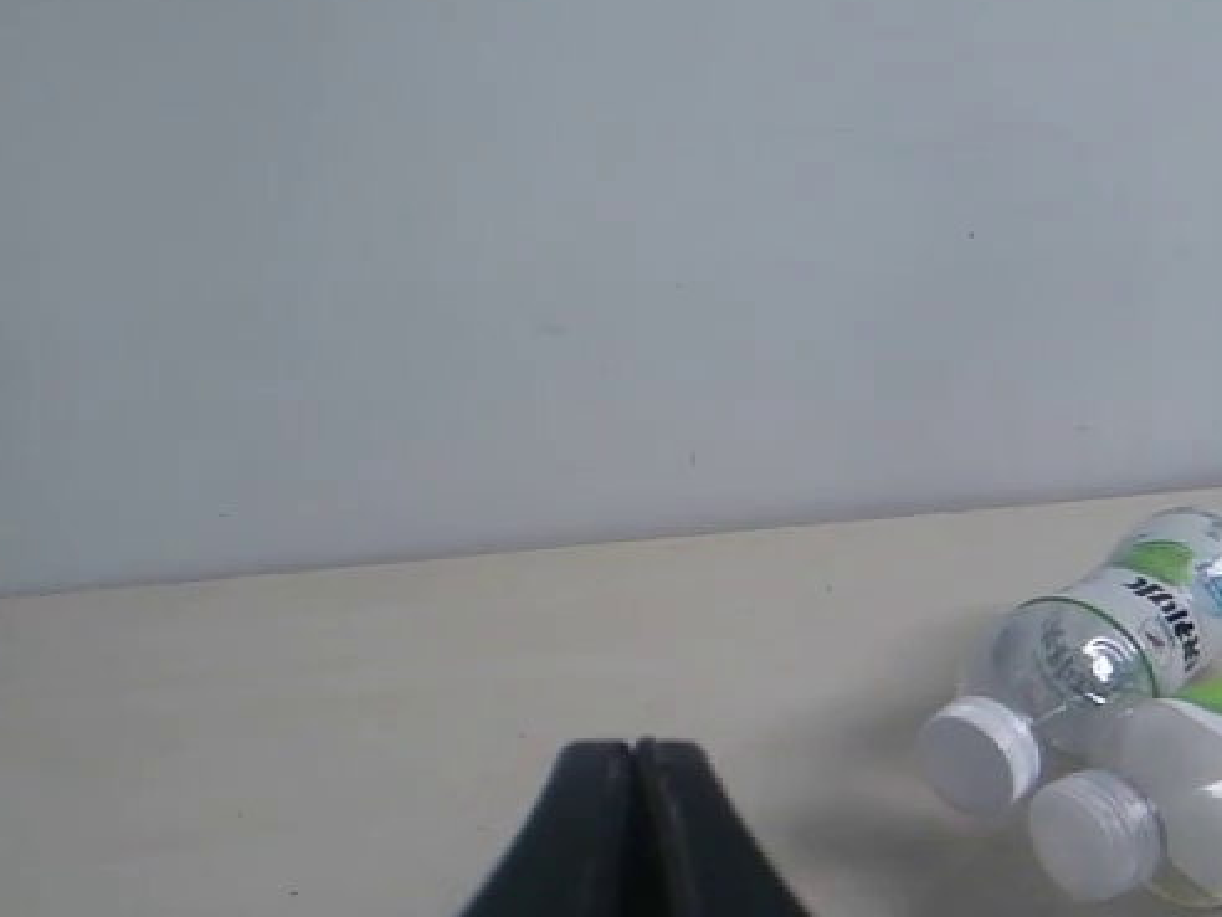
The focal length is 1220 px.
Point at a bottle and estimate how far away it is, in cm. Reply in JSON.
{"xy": [1185, 590], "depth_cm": 48.6}
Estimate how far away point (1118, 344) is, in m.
0.740
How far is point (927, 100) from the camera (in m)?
0.643
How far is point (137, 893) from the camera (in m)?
0.441
